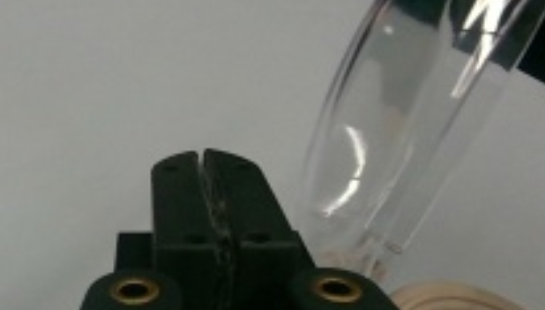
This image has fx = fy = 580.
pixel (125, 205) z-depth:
27 centimeters
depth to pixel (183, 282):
8 centimeters
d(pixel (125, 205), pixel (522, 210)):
26 centimeters
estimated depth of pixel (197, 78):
37 centimeters
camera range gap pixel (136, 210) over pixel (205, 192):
17 centimeters
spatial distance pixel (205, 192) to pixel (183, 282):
2 centimeters
